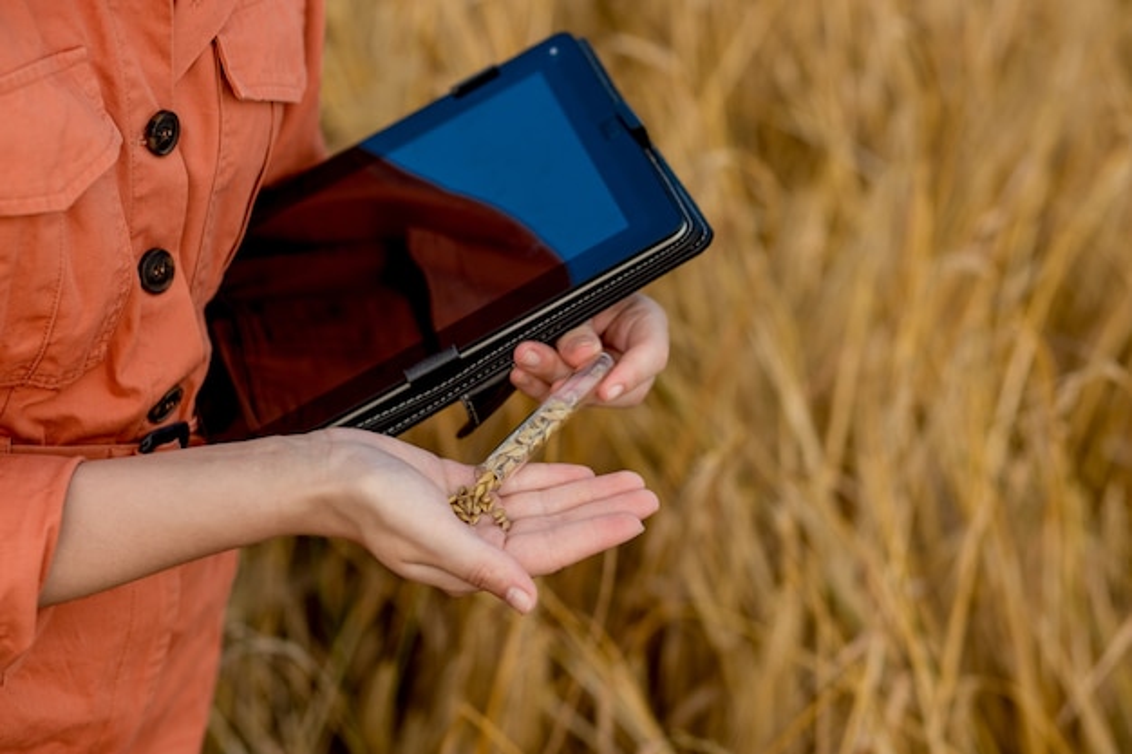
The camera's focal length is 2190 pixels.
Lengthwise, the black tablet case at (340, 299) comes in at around 23.2 cm.
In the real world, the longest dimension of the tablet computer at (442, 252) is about 24.3 cm.
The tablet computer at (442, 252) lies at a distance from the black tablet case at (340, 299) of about 5.2 cm.
